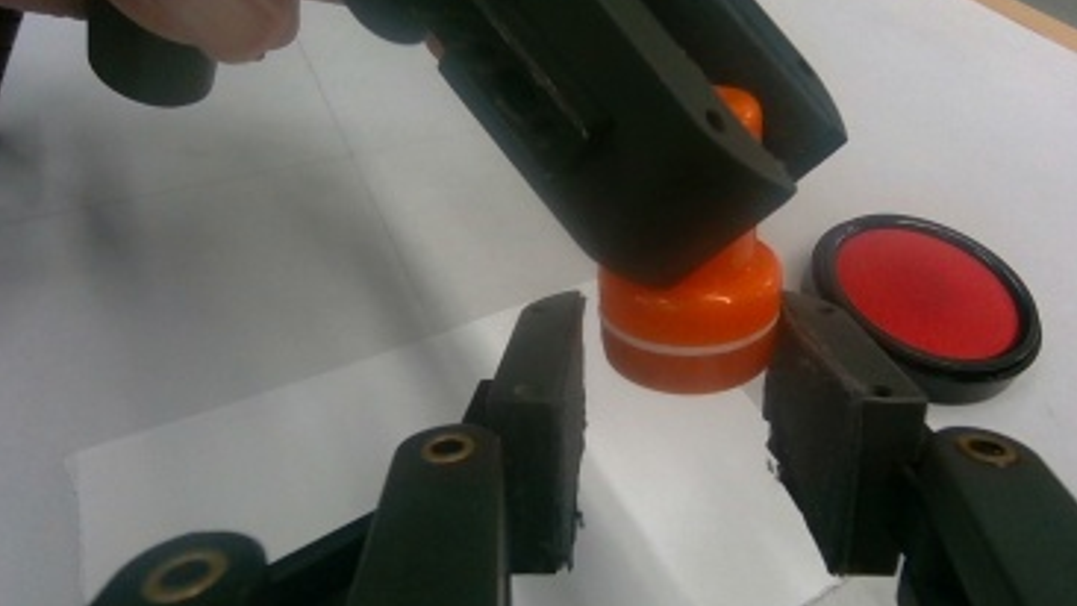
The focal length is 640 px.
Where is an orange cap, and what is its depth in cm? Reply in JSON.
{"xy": [687, 330], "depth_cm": 8.5}
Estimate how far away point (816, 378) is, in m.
0.082
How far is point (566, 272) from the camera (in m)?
0.199
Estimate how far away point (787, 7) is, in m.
0.356
